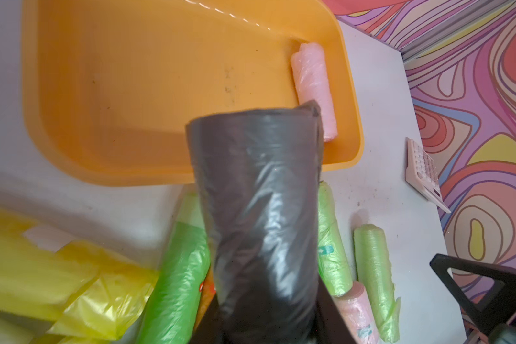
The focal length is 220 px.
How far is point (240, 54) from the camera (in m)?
0.31
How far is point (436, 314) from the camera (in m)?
0.46
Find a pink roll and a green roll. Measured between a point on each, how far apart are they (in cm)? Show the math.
Pink roll: pixel (312, 86), depth ≈ 33.5 cm
Green roll: pixel (165, 333), depth ≈ 17.8 cm
Offset in the image plane ≈ 28.4 cm
Depth offset = 33.5 − 17.8 = 15.7 cm
Total distance = √(offset in the image plane² + depth offset²) = √(28.4² + 15.7²) = 32.5 cm
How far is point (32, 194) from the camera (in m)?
0.18
